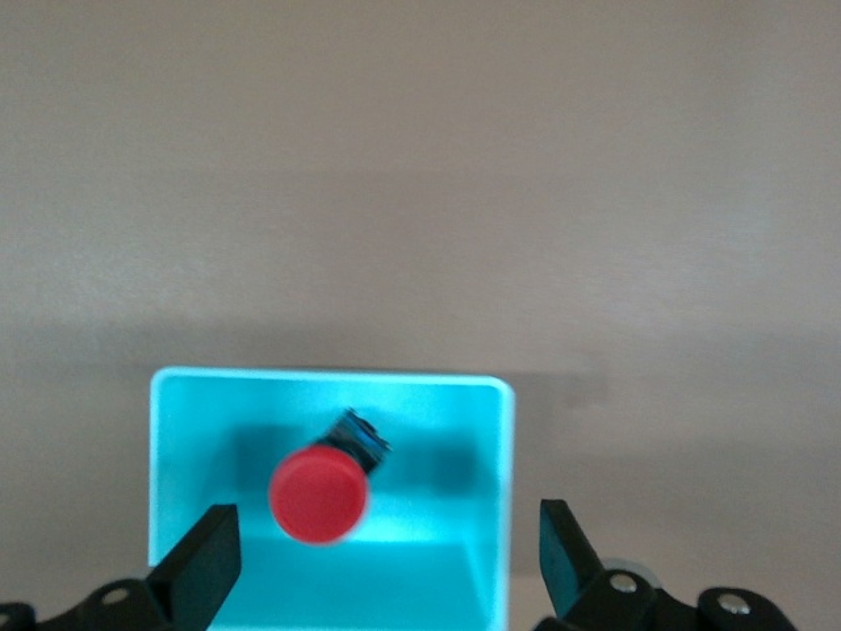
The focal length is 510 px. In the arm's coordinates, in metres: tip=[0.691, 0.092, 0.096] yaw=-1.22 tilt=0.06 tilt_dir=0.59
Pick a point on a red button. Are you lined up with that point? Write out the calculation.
Red button: at (319, 485)
Where the gripper would land: (408, 434)
Gap right in the picture ≈ -0.030 m
Gap up in the picture ≈ 0.000 m
Picture right, in the arm's axes = (cos(yaw), sin(yaw)) = (cos(-1.22), sin(-1.22)) = (0.344, -0.939)
Picture up, in the arm's axes = (-sin(yaw), cos(yaw)) = (0.939, 0.344)
Move = gap right × picture right + gap up × picture up = -0.030 × (0.344, -0.939) + 0.000 × (0.939, 0.344) = (-0.010, 0.028) m
Target = tip + move = (0.691, 0.092) + (-0.010, 0.028) = (0.681, 0.120) m
Distance to move = √((-0.010)² + 0.028²) = 0.030 m
Lined up (within 0.02 m)? 0.030 ≥ 0.02, so no
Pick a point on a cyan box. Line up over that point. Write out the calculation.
Cyan box: at (422, 564)
Where the gripper would land: (408, 434)
Gap right in the picture ≈ 0.006 m
Gap up in the picture ≈ -0.062 m
Picture right, in the arm's axes = (cos(yaw), sin(yaw)) = (cos(-1.22), sin(-1.22)) = (0.344, -0.939)
Picture up, in the arm's axes = (-sin(yaw), cos(yaw)) = (0.939, 0.344)
Move = gap right × picture right + gap up × picture up = 0.006 × (0.344, -0.939) + (-0.062) × (0.939, 0.344) = (-0.056, -0.027) m
Target = tip + move = (0.691, 0.092) + (-0.056, -0.027) = (0.635, 0.065) m
Distance to move = √((-0.056)² + (-0.027)²) = 0.062 m
Lined up to begin with (within 0.02 m)? 0.062 ≥ 0.02, so no
